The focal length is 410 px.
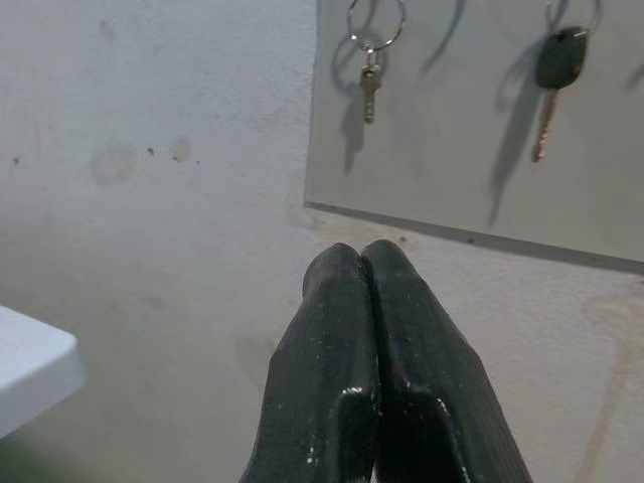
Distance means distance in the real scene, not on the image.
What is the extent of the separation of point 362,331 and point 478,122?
25.7 centimetres

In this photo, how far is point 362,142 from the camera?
321 mm

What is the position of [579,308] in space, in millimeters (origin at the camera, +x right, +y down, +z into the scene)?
(185, 51, 293)

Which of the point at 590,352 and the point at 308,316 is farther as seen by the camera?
the point at 590,352

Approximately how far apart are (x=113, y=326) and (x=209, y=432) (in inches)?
7.25

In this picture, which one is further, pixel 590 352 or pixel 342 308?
pixel 590 352

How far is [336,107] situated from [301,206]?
0.09 m

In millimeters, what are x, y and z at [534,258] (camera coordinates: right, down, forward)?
(153, 15, 295)

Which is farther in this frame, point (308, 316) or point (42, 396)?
point (42, 396)

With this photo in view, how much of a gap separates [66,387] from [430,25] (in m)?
0.41

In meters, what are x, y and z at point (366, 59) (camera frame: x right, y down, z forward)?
(0.032, -0.132, 0.300)

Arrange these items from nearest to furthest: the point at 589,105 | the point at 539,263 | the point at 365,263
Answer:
the point at 365,263 → the point at 589,105 → the point at 539,263

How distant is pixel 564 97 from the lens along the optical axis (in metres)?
0.26

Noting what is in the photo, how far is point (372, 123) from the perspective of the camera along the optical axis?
0.31 m

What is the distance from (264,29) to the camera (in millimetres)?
329

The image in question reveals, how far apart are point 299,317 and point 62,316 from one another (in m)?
0.62

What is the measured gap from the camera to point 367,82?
296mm

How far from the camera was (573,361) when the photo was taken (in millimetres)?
305

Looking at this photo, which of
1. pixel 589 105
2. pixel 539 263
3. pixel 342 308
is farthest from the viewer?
pixel 539 263

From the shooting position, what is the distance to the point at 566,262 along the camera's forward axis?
287 millimetres

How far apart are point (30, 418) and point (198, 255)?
19.4 centimetres

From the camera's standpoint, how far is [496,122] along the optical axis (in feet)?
0.91

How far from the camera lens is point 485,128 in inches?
11.05
